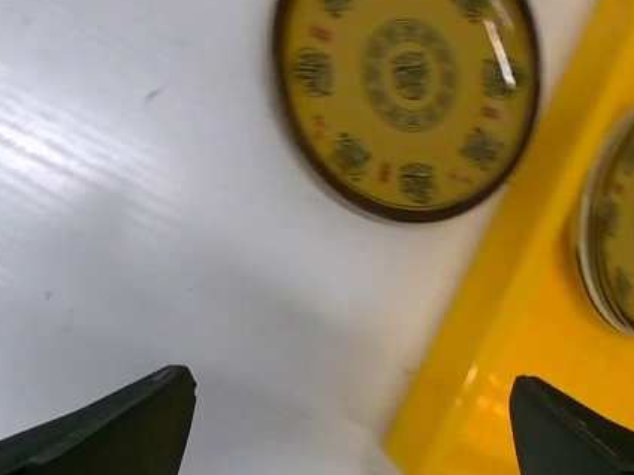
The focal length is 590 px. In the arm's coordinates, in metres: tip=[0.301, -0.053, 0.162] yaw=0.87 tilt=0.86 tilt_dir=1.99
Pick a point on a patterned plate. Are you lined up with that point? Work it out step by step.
Patterned plate: at (407, 51)
Going straight down, the gripper lands at: (222, 315)
Error right in the image ~ 0.093 m
Error up in the image ~ 0.131 m
Image right, in the arm's axes = (cos(yaw), sin(yaw)) = (cos(0.87), sin(0.87)) = (0.645, 0.764)
Image up, in the arm's axes = (-sin(yaw), cos(yaw)) = (-0.764, 0.645)
Move = error right * image right + error up * image up = 0.093 * (0.645, 0.764) + 0.131 * (-0.764, 0.645) = (-0.040, 0.156) m
New position = tip + move = (0.301, -0.053) + (-0.040, 0.156) = (0.261, 0.103) m
Length of the move = sqrt((-0.040)**2 + 0.156**2) = 0.161 m
Lined up (within 0.02 m)? 0.161 >= 0.02, so no
